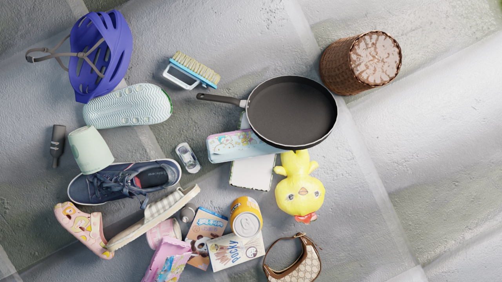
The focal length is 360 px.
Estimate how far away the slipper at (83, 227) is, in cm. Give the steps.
Opposite edges: (55, 205), (114, 254)
Actual span parallel to the image plane ~ 20.1 cm
Span in pixels = sqrt((114 - 55)**2 + (254 - 205)**2) = 77 px
Distance = focal length * actual span / span in pixels = 360 * 20.1 / 77 = 94.0 cm
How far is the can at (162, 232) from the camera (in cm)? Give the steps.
Opposite edges: (146, 240), (180, 228)
Actual span parallel to the image plane ~ 9.3 cm
Span in pixels = sqrt((180 - 146)**2 + (240 - 228)**2) = 36 px
Distance = focal length * actual span / span in pixels = 360 * 9.3 / 36 = 93.0 cm
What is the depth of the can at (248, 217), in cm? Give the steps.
Opposite edges: (245, 196), (245, 238)
Actual span parallel to the image plane ~ 11.0 cm
Span in pixels = 238 - 196 = 42 px
Distance = focal length * actual span / span in pixels = 360 * 11.0 / 42 = 94.3 cm
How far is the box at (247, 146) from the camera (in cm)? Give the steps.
Opposite edges: (211, 163), (288, 150)
Actual span parallel to the image plane ~ 19.6 cm
Span in pixels = sqrt((288 - 211)**2 + (163 - 150)**2) = 78 px
Distance = focal length * actual span / span in pixels = 360 * 19.6 / 78 = 90.5 cm
